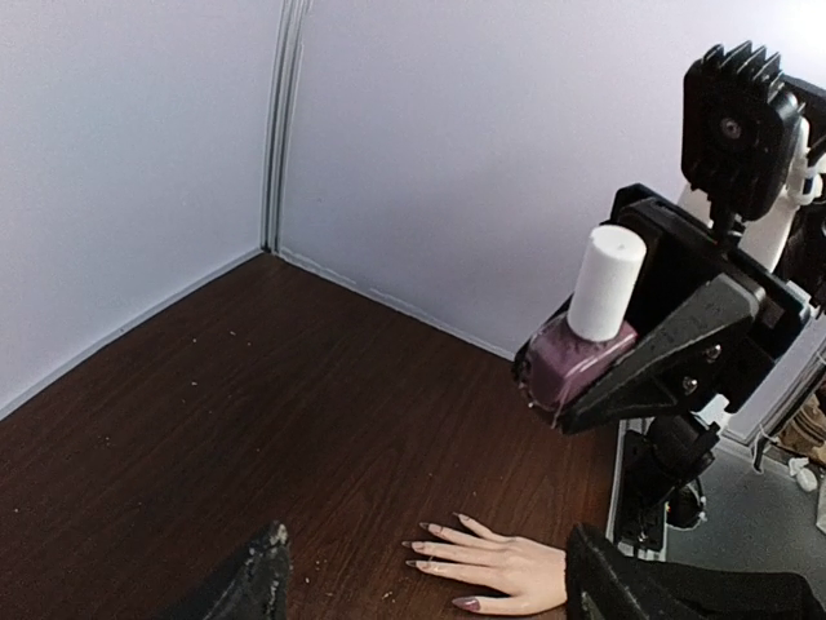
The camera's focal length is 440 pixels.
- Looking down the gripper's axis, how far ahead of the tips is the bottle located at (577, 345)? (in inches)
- ~1.9 in
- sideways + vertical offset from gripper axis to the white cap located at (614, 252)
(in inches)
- Right by 1.8 in, up by 2.4 in
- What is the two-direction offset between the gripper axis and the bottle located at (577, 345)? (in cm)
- Right by 4.4 cm, up by 3.0 cm
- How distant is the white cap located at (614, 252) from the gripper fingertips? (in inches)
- ~3.4 in
